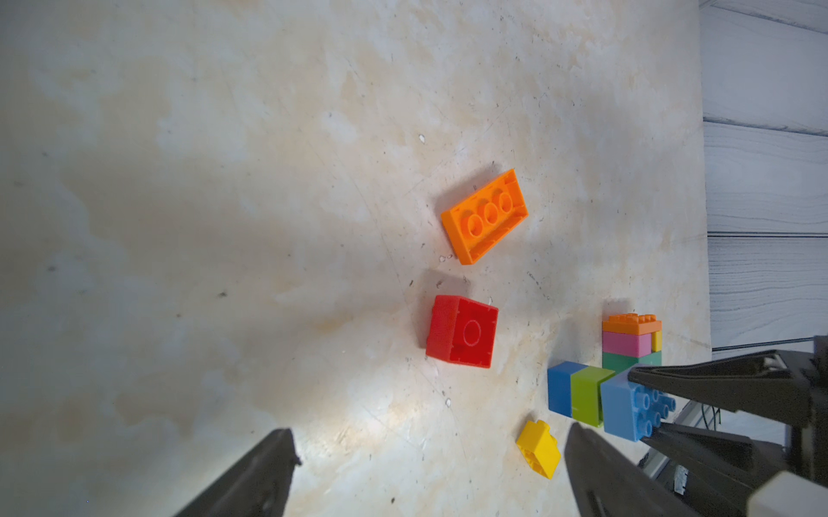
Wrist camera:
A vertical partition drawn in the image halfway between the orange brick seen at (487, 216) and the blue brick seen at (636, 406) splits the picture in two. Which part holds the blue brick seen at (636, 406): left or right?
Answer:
Right
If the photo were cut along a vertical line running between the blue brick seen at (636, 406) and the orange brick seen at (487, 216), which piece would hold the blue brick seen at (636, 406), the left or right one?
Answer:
Right
